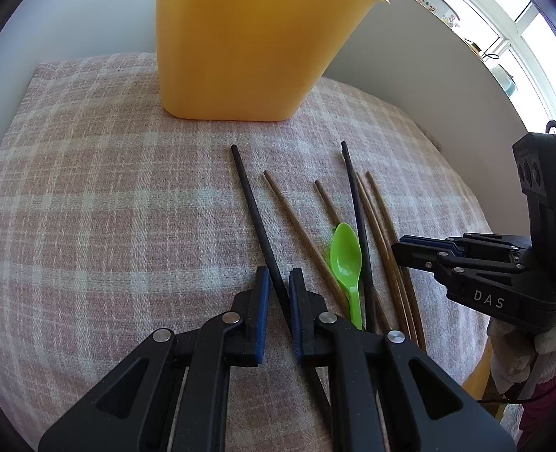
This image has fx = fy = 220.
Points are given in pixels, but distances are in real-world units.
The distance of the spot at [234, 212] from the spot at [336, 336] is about 9 centimeters.
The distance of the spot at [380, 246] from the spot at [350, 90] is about 22 centimeters.
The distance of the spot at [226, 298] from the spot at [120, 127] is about 14 centimeters.
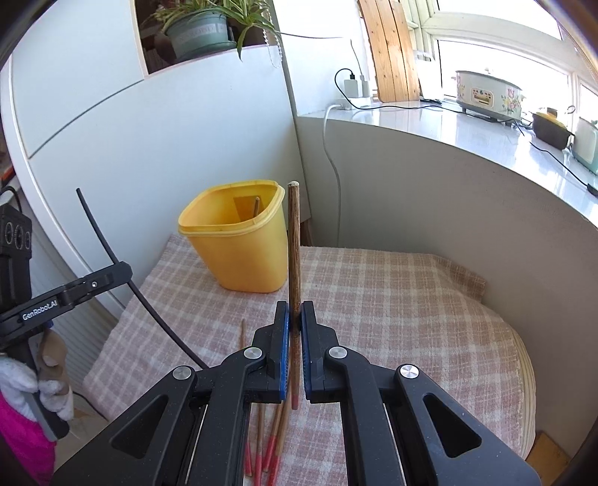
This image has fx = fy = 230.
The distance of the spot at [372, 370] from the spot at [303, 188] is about 62 centimeters.
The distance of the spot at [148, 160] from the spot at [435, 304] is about 57 centimeters.
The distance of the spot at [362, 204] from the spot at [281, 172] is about 23 centimeters.
